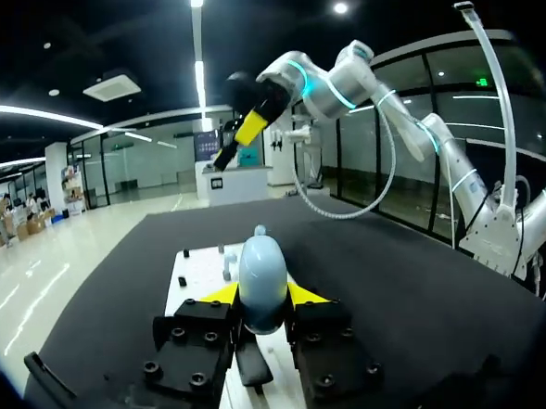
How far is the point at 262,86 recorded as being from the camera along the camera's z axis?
0.287m

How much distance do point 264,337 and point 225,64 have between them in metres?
3.953

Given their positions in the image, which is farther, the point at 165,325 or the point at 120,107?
the point at 120,107

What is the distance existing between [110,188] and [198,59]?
3968 millimetres

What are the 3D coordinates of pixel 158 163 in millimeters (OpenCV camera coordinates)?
(-2950, -1077, 4337)

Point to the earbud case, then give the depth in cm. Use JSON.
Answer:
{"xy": [263, 284], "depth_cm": 7.8}

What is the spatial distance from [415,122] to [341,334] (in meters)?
0.690

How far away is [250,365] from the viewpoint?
9.7 cm

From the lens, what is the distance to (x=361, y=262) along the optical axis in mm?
270

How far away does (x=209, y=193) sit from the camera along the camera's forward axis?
2.439 metres

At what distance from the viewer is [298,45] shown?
240.6cm

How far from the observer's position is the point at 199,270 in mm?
261

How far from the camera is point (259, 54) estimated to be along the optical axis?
104.63 inches

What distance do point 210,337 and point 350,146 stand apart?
11.606ft

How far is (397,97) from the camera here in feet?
1.635

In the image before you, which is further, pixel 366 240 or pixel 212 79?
pixel 212 79

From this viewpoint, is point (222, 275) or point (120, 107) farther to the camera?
point (120, 107)

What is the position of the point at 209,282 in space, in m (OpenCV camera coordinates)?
(-0.083, 0.102, 0.233)
